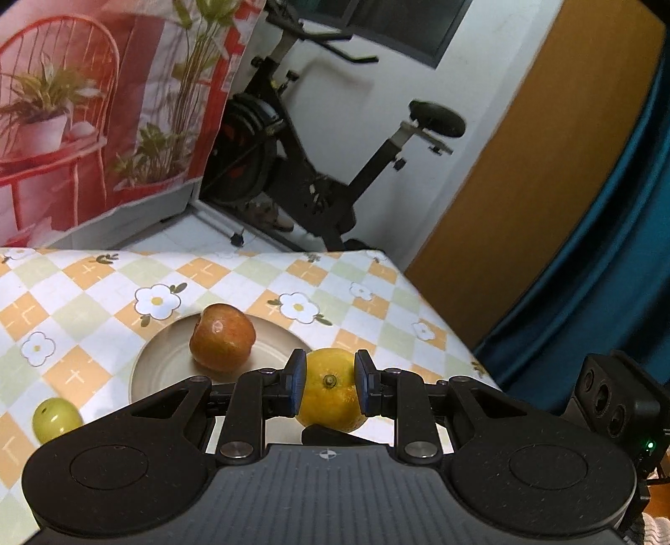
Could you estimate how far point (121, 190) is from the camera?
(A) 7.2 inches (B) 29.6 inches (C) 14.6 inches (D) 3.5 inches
B
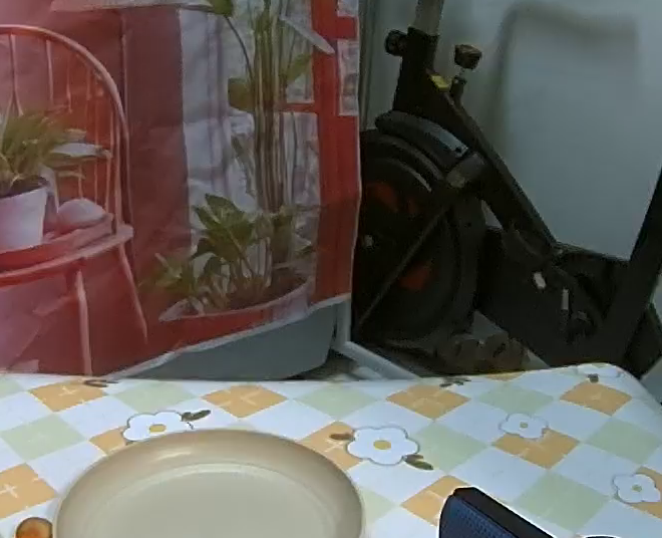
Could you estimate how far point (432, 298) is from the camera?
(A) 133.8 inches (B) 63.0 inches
B
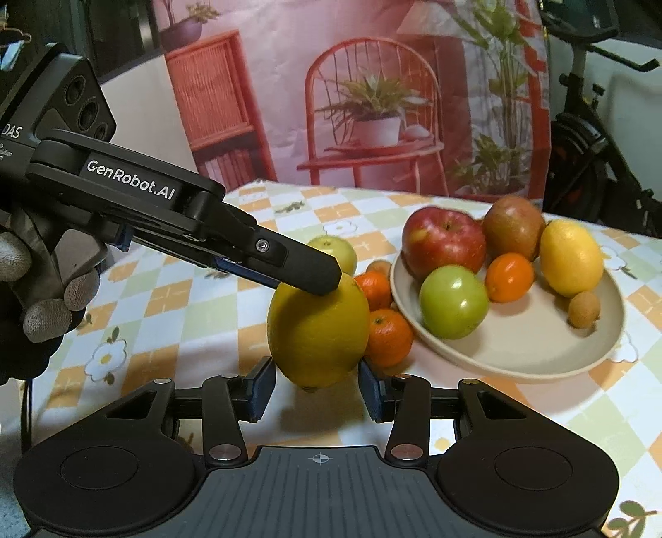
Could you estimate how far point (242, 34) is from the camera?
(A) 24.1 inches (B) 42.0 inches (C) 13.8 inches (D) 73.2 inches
A
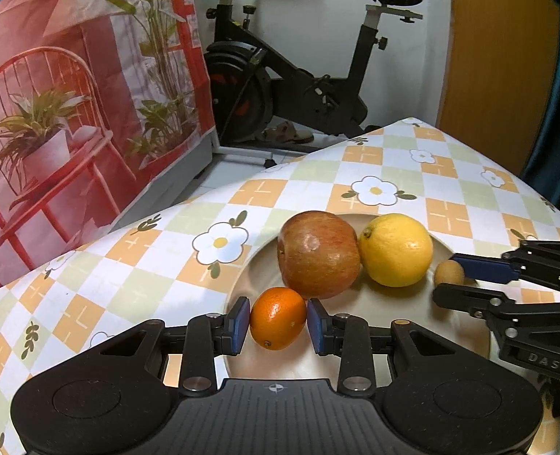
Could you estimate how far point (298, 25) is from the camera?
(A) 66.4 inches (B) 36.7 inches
B
